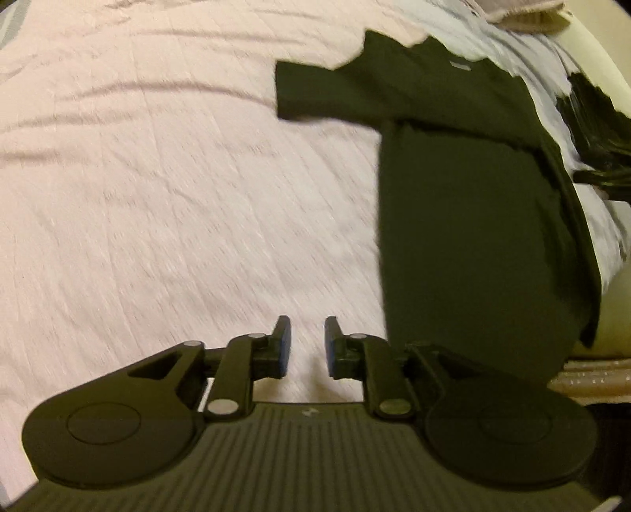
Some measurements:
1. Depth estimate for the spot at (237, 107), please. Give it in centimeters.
It's about 27.9 cm away.
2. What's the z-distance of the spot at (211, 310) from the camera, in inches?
Approximately 8.7 in.
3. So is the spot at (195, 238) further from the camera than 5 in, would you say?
yes
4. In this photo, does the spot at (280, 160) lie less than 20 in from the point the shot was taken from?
yes
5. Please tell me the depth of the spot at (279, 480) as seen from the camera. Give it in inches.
Depth: 1.7 in.
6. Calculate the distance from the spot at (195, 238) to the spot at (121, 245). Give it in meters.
I'd say 0.070 m.
